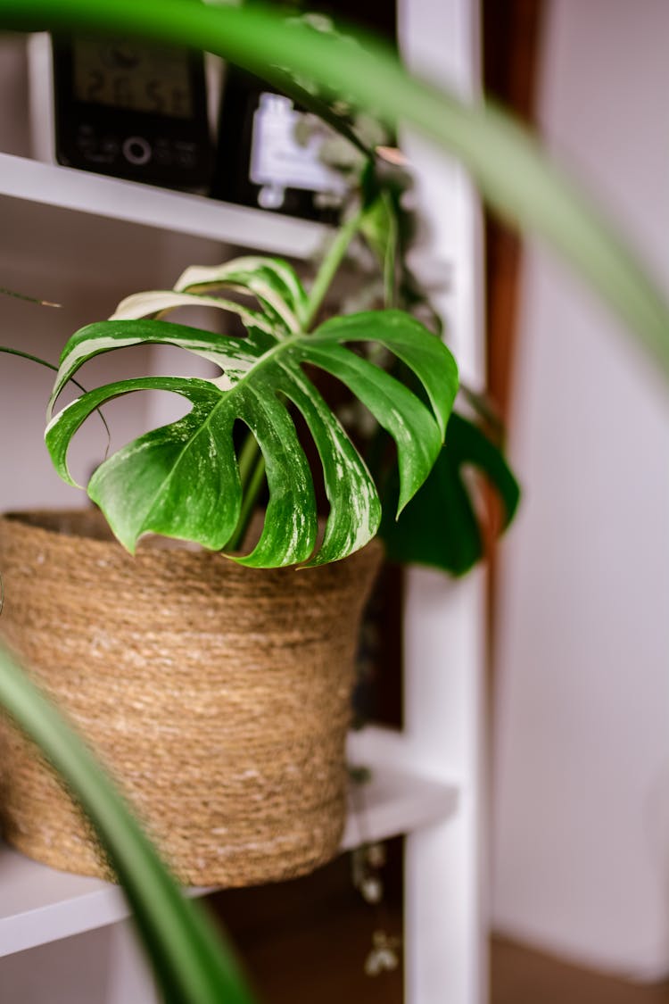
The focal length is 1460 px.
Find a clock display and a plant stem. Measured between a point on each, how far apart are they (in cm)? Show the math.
Clock display: pixel (132, 77), depth: about 84.6 cm
Plant stem: pixel (330, 267), depth: about 75.8 cm
Offset in the image plane: about 16.9 cm
Depth offset = 84.6 - 75.8 = 8.8 cm
Total distance = sqrt(offset in the image plane^2 + depth offset^2) = sqrt(16.9^2 + 8.8^2) = 19.1 cm
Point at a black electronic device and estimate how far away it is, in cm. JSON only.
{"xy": [130, 111], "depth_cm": 84.0}
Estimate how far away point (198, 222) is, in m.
0.780
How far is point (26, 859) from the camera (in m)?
0.747
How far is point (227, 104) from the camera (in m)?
0.913
